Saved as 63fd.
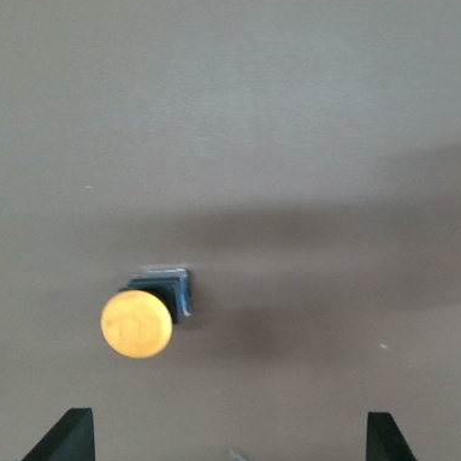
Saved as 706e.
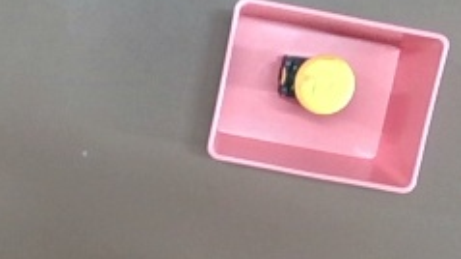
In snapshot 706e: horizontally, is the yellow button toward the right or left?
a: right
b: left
a
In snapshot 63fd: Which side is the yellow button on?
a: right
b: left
b
